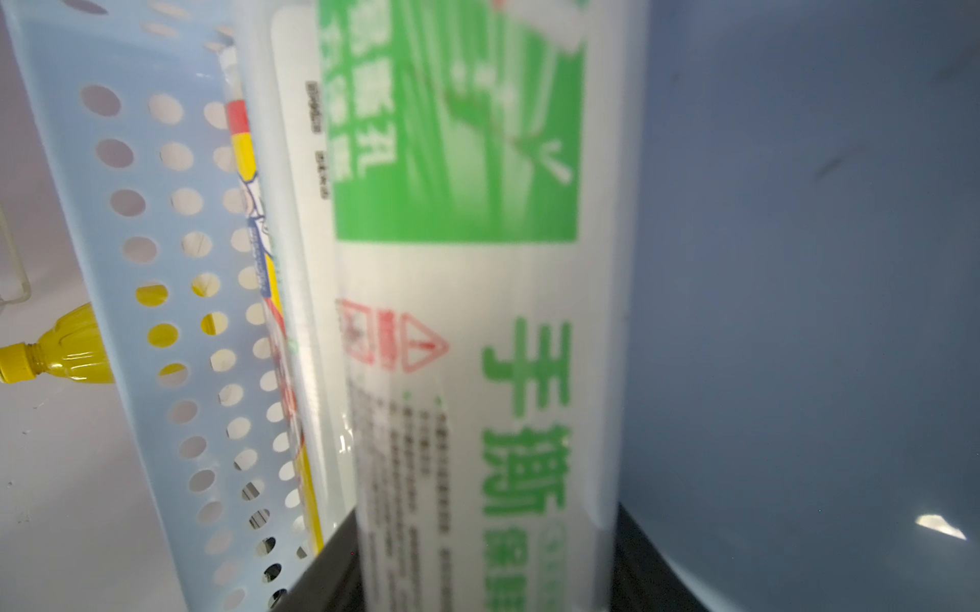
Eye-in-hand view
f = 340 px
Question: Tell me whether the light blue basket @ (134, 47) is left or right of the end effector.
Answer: Left

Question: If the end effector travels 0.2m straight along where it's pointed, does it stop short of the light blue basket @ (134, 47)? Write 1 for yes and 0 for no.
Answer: 0

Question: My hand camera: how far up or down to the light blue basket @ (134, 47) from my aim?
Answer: Up: 0.108m

